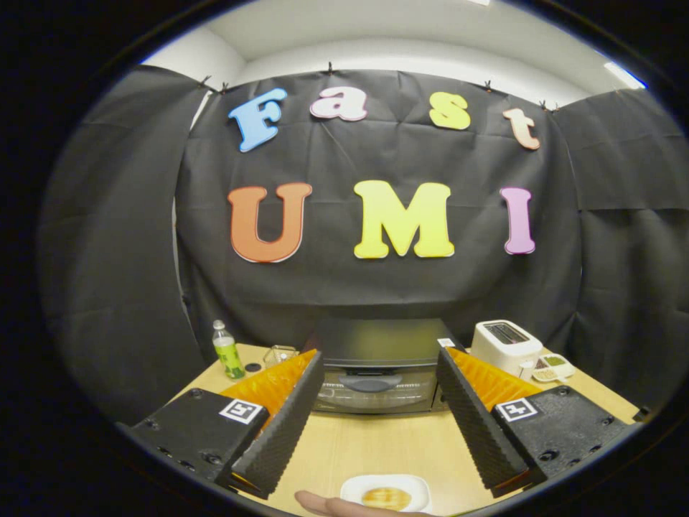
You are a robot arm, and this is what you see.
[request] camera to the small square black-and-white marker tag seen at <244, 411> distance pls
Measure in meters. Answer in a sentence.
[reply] The depth is 0.064 meters.
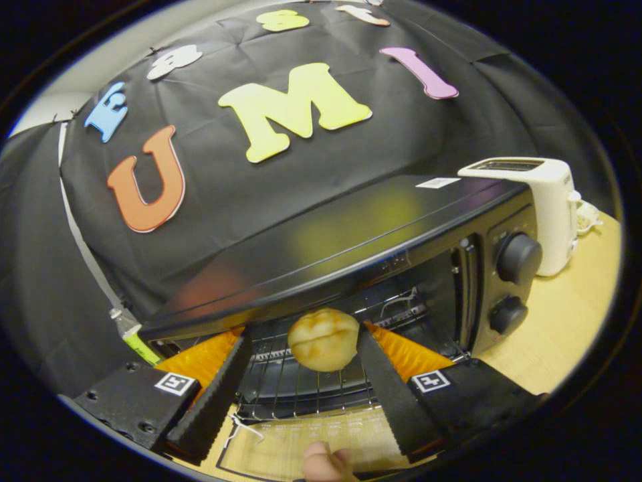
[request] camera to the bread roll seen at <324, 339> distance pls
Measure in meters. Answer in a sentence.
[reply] The depth is 0.151 meters.
